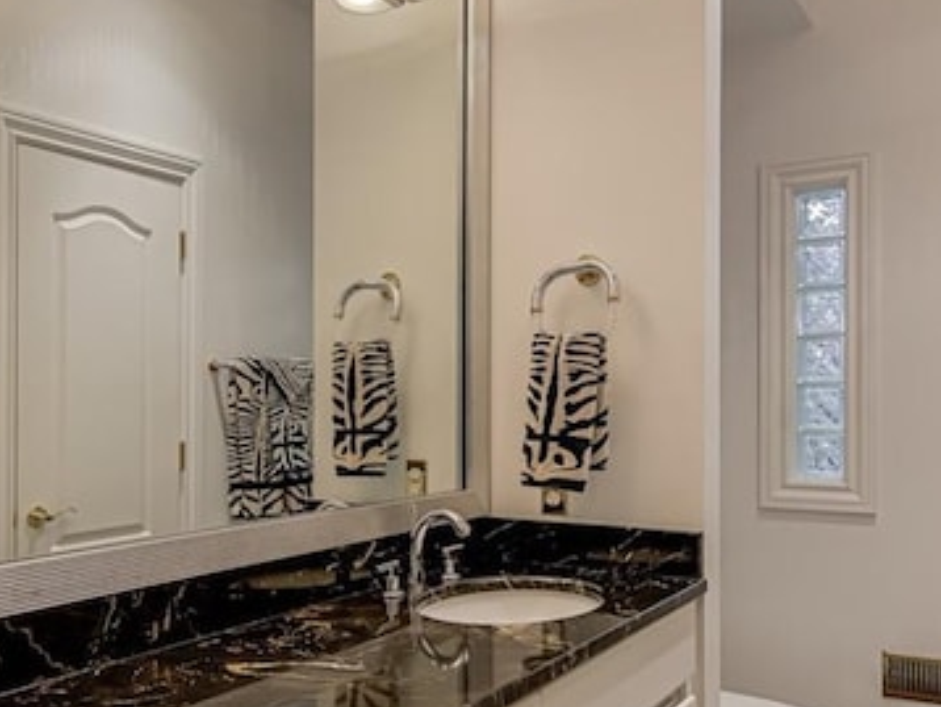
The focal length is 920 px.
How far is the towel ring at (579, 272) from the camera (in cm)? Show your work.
Endpoints: (531, 293), (618, 283)
Real span ≈ 20.8 cm
Span in the image = sqrt((618 - 531)^2 + (293 - 283)^2) = 88 px
Depth = focal length * real span / span in the image = 920 * 20.8 / 88 = 217.5 cm
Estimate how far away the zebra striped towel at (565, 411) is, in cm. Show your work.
Endpoints: (571, 331), (562, 490)
Real span ≈ 36.3 cm
Span in the image = sqrt((571 - 562)^2 + (490 - 331)^2) = 159 px
Depth = focal length * real span / span in the image = 920 * 36.3 / 159 = 210.0 cm
